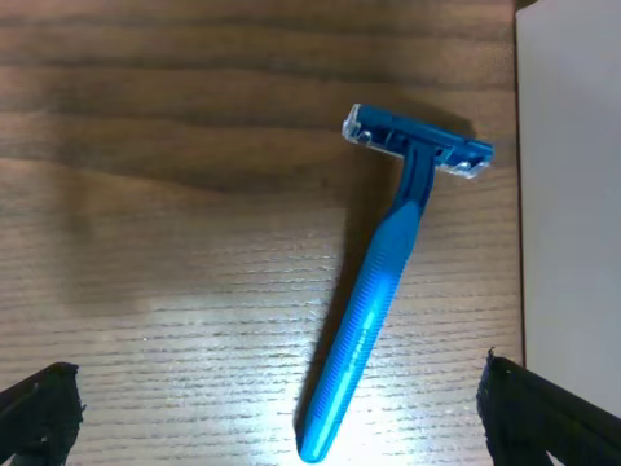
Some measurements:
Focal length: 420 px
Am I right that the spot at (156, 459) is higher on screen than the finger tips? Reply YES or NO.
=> NO
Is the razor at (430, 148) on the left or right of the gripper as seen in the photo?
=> right
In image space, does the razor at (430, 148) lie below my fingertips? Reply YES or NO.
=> NO
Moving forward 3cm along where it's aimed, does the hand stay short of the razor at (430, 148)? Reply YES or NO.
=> YES
